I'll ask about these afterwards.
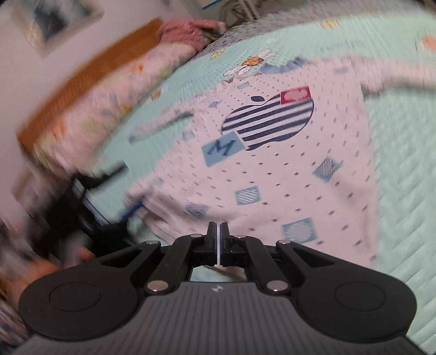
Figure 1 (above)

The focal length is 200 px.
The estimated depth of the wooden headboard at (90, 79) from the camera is 123.1 centimetres.
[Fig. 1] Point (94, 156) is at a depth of 83.8 centimetres.
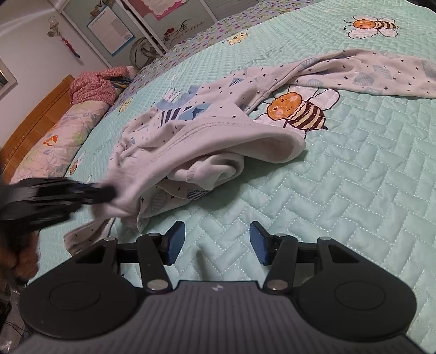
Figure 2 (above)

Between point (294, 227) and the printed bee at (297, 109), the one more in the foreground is point (294, 227).
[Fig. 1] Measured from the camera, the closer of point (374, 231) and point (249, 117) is point (374, 231).
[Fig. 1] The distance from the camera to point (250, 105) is 36.6 centimetres.
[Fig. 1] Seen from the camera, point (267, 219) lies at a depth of 20.0 centimetres.
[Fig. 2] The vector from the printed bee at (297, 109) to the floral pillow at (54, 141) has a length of 115.3 centimetres.
